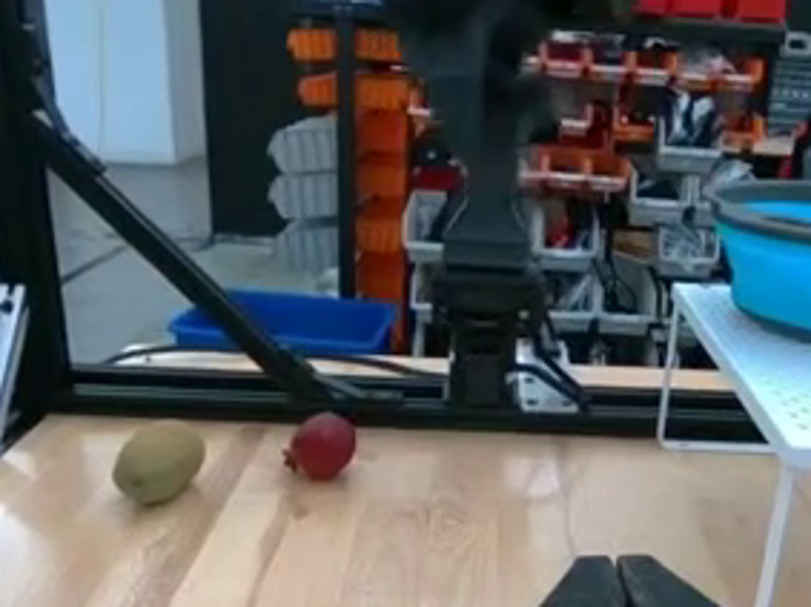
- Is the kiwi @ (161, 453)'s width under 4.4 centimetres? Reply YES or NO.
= NO
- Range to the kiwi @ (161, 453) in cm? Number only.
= 62.5
